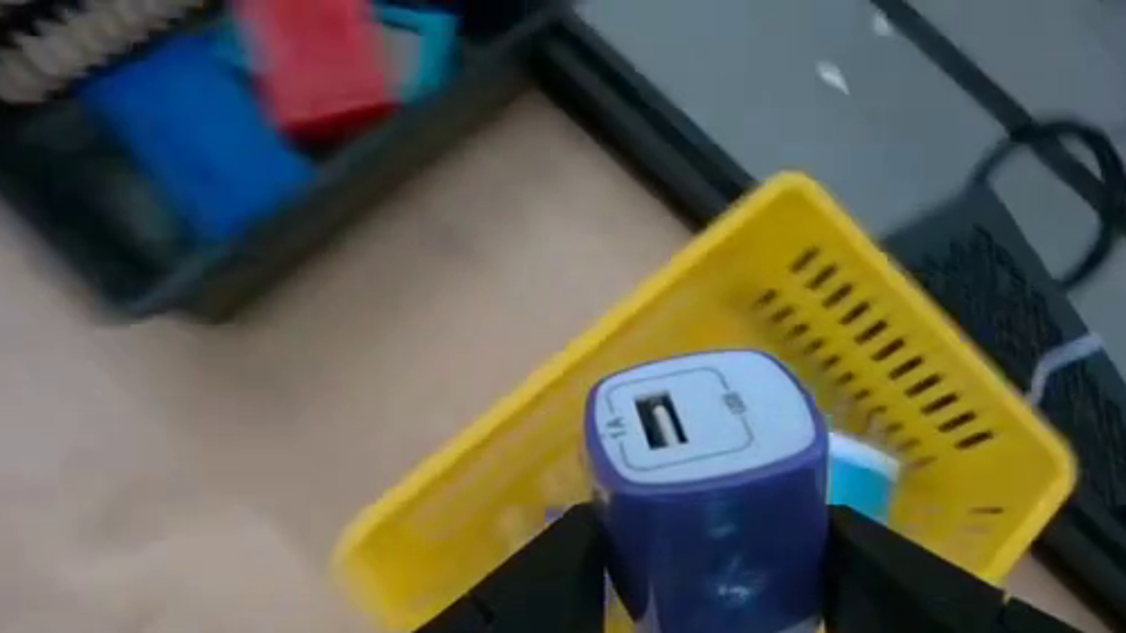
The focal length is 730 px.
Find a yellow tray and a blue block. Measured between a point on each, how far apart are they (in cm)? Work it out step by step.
Yellow tray: pixel (906, 372), depth ≈ 21.2 cm
Blue block: pixel (199, 131), depth ≈ 20.9 cm
Gap across the image ≈ 21.7 cm
Depth gap = 21.2 − 20.9 = 0.3 cm
Straight-line distance = √(gap across the image² + depth gap²) = √(21.7² + 0.3²) = 21.7 cm
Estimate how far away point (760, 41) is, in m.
1.256
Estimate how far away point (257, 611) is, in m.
0.200
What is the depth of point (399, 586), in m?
0.167
